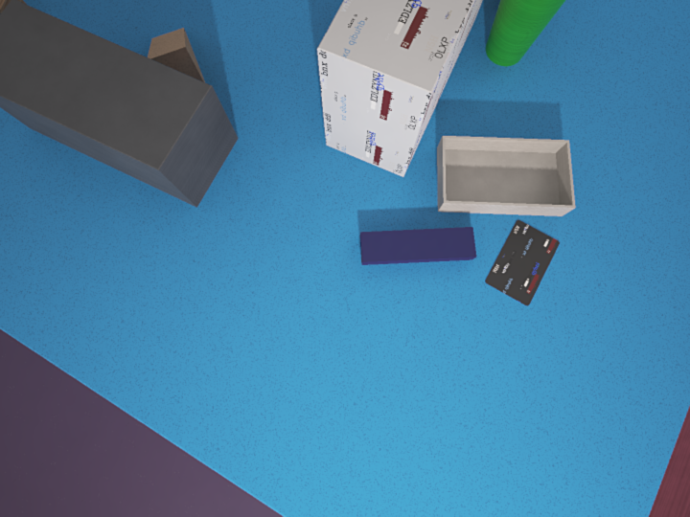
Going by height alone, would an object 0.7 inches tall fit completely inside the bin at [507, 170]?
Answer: yes
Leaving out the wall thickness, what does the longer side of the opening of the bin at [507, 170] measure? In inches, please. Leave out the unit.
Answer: 5.4
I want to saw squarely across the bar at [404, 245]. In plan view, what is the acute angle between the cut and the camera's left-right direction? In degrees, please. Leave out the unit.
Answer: 88
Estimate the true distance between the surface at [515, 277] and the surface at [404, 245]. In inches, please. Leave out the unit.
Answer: 5.1
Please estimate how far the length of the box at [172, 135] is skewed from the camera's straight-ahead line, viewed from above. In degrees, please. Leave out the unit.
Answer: 64
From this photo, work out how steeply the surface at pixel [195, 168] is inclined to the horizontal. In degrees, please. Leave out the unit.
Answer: 90
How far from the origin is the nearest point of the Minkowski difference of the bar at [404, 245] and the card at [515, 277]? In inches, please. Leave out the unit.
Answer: 0.9
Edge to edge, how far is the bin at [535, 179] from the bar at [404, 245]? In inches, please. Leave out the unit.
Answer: 0.9
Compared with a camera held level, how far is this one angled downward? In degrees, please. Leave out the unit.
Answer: 77
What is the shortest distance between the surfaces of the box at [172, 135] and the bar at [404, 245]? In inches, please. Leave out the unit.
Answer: 7.3
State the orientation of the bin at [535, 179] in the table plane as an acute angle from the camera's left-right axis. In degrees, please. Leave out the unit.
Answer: 2
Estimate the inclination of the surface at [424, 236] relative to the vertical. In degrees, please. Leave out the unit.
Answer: 90
